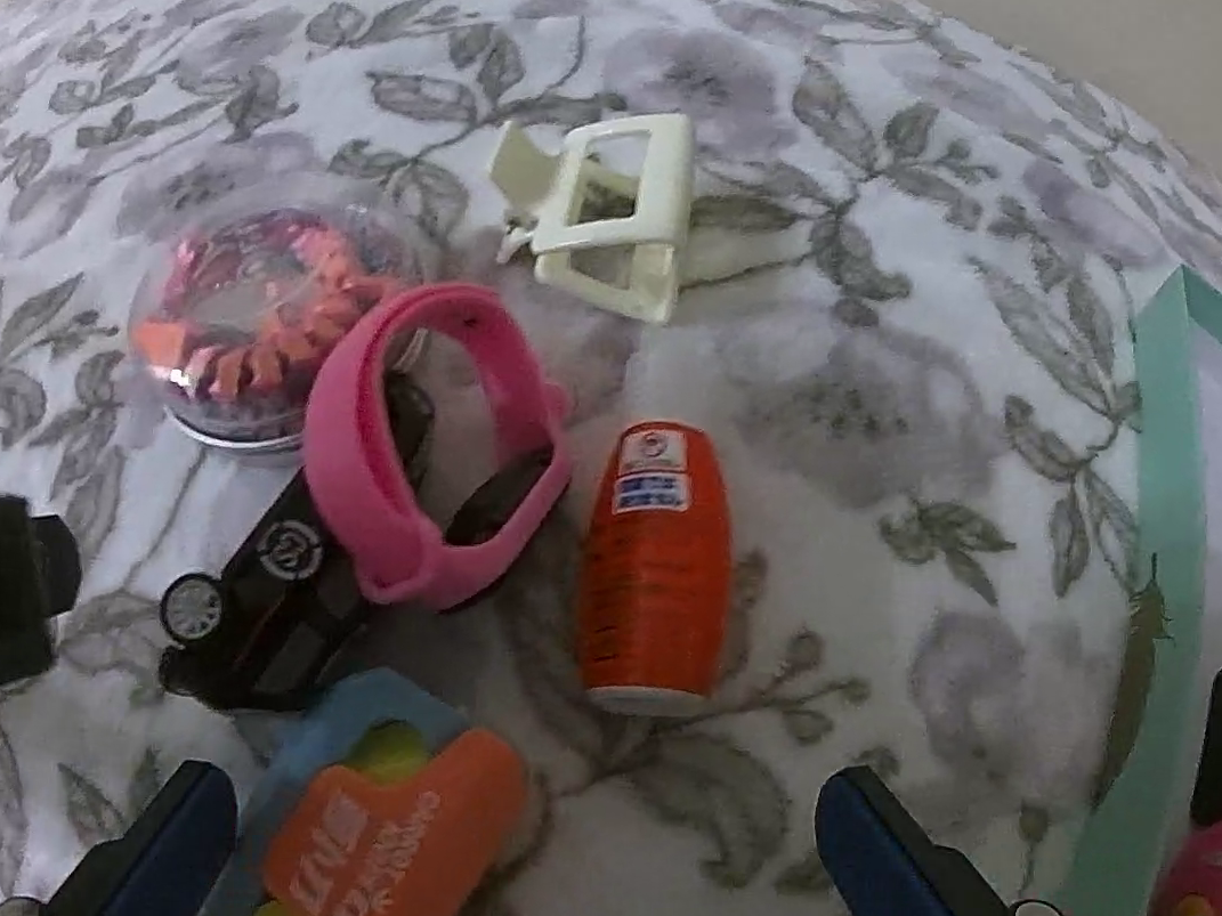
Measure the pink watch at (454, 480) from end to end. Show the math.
Actual size ≈ 4.7 cm
Opposite edges: (350, 330), (511, 563)
Size in the image = √((511 − 350)² + (563 − 330)²) = 283 px
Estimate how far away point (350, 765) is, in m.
0.110
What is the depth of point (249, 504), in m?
0.150
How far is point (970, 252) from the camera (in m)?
0.166
